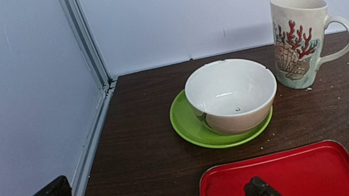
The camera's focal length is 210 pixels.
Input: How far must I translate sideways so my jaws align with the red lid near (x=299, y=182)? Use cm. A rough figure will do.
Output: right 16
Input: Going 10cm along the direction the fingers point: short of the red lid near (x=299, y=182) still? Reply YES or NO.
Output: NO.
